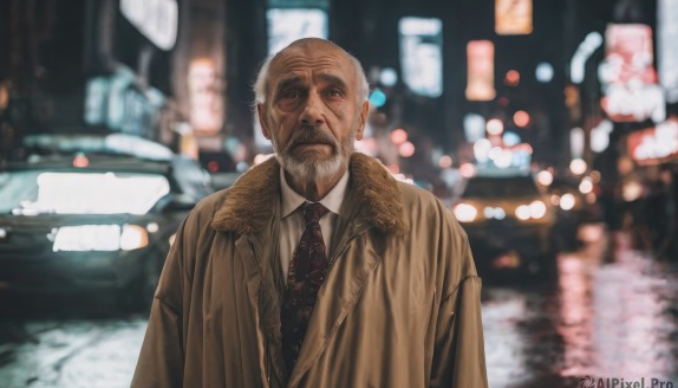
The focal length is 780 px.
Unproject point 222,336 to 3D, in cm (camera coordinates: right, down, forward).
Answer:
(-38, 46, 254)

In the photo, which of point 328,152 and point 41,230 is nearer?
point 328,152

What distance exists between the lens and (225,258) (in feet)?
8.52

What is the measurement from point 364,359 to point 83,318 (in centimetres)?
687

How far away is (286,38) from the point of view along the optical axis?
65.4m

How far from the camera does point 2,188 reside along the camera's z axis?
8987mm

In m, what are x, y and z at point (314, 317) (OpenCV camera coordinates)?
(-0.08, 0.38, 2.43)

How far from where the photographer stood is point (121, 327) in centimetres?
804

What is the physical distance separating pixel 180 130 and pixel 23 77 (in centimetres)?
1769

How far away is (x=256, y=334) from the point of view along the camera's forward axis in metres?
2.44

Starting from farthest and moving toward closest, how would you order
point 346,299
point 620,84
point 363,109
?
point 620,84, point 363,109, point 346,299

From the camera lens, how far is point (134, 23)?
34.0 metres

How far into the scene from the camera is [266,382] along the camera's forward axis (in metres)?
2.41

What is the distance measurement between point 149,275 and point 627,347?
507 centimetres

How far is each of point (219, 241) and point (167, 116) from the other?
139ft

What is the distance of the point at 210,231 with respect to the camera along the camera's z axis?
2.71 meters

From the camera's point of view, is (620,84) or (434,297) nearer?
(434,297)

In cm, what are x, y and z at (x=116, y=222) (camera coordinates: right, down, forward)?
(-241, 31, 845)

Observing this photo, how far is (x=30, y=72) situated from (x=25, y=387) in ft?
84.4

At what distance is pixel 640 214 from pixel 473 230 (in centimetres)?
1117

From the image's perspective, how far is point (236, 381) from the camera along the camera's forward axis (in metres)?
2.50

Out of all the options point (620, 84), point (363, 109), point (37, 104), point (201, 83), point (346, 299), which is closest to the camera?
point (346, 299)
